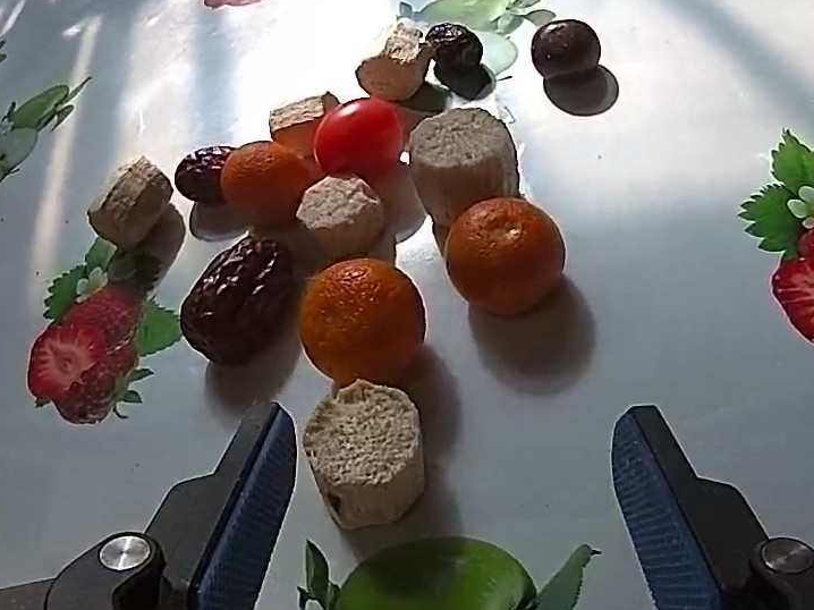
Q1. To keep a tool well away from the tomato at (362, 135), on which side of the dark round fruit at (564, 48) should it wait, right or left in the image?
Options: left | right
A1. right

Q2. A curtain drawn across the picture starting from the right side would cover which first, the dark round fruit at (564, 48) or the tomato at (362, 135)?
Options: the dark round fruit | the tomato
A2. the dark round fruit

